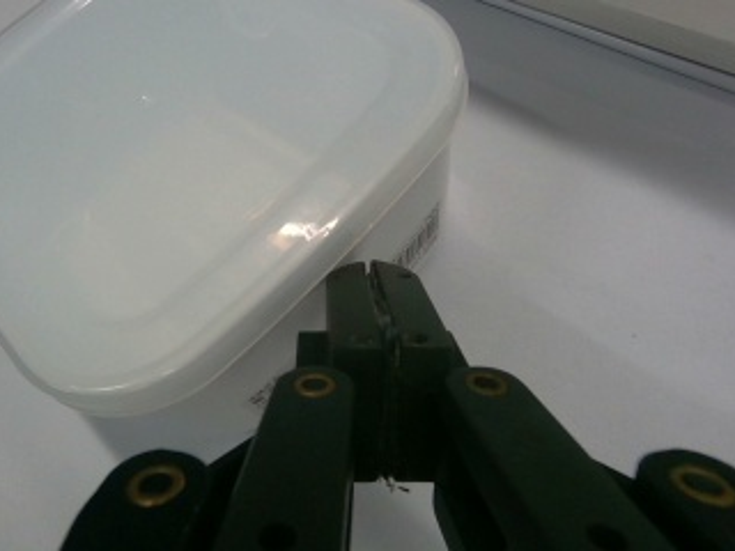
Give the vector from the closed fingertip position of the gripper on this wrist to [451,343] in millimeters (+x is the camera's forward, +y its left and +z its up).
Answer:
(-33, -14, -4)

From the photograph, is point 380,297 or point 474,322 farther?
point 474,322

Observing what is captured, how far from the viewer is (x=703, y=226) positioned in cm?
15.1

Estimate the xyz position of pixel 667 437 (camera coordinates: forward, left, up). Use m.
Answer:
(0.128, -0.073, -0.040)

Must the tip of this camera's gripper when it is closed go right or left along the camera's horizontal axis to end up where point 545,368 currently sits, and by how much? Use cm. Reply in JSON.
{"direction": "right", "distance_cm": 4.9}

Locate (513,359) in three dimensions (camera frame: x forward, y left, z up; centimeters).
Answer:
(14.1, -4.0, -2.3)

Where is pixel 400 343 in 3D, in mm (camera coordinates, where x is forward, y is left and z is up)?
(78, -5, -11)

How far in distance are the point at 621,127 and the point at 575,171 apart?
23 millimetres

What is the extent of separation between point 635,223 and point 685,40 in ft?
0.211

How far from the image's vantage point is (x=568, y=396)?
13.5 cm

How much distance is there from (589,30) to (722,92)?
0.154ft

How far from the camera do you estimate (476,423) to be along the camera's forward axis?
0.064 metres

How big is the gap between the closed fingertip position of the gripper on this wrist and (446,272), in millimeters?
50

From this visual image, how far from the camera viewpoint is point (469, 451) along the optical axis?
2.52 inches

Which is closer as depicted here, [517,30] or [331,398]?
[331,398]

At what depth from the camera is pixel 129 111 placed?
0.390ft

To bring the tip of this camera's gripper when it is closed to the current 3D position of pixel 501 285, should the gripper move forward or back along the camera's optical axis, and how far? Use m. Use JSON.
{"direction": "forward", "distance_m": 0.038}

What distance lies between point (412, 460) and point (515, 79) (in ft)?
0.500

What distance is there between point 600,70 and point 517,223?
0.069 m

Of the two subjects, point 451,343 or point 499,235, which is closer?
point 451,343

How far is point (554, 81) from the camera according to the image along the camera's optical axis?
181 millimetres

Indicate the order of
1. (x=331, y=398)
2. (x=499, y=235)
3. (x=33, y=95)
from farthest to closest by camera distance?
1. (x=499, y=235)
2. (x=33, y=95)
3. (x=331, y=398)

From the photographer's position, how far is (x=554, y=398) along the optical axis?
13.6cm

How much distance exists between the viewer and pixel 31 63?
12.7 centimetres

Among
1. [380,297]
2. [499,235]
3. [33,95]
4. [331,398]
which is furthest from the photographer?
[499,235]

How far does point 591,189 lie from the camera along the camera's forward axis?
0.161m
